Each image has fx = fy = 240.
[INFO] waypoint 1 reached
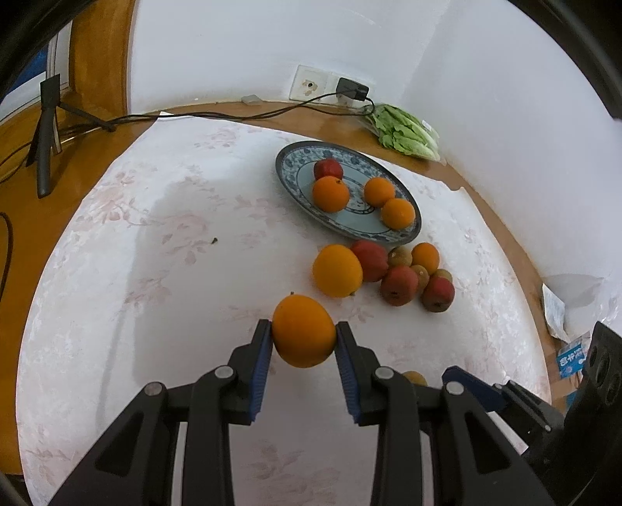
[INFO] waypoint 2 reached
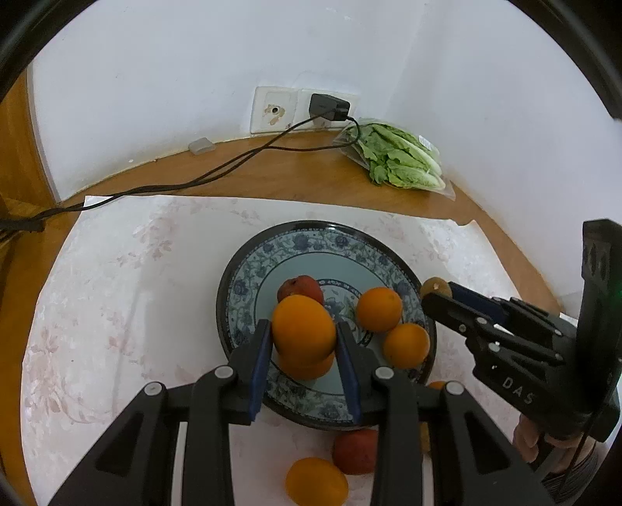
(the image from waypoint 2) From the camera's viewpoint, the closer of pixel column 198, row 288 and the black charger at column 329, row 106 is pixel column 198, row 288.
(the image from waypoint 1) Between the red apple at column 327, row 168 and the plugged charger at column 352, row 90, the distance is 13 in.
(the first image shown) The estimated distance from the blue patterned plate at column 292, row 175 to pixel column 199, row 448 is 9 in.
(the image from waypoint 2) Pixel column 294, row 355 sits 4 in from the camera.
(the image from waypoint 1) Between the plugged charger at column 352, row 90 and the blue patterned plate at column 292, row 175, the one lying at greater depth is the plugged charger.
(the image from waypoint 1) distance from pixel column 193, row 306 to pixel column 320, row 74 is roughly 21 in
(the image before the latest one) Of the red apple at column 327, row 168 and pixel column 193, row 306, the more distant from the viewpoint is the red apple at column 327, row 168.
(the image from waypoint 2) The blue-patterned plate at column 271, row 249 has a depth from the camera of 8 in.
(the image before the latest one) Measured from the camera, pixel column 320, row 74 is 16 in away.
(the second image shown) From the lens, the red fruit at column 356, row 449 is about 4 in away.
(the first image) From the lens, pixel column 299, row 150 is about 10 in away.
